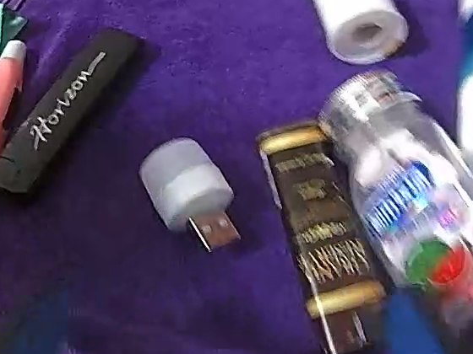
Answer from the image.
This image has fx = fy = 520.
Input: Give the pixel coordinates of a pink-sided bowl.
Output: No pink-sided bowl visible
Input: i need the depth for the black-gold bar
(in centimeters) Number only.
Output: 15.0
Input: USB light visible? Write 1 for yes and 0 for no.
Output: 1
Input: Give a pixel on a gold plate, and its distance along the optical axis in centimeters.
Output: Not in view
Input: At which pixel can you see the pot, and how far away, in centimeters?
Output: No pot in view
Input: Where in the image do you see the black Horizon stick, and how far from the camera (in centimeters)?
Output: [68, 111], 18.2 centimeters
